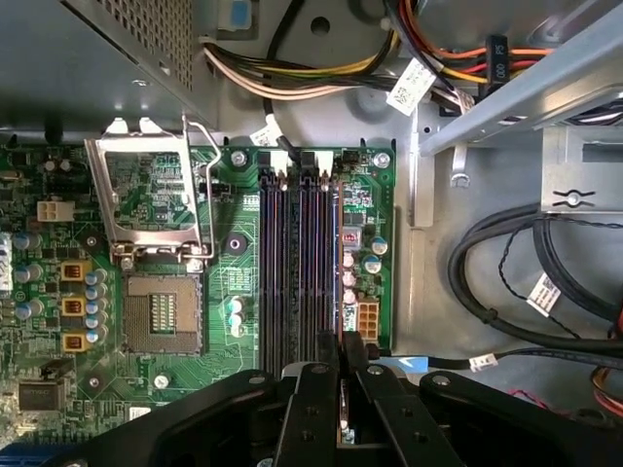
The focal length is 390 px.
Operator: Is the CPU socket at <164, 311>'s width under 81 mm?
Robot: Yes
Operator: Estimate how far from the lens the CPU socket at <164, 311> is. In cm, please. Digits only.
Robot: 19.7
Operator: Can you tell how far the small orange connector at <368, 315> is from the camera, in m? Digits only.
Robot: 0.186
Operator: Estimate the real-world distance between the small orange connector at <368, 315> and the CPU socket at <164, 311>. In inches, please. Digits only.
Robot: 4.1
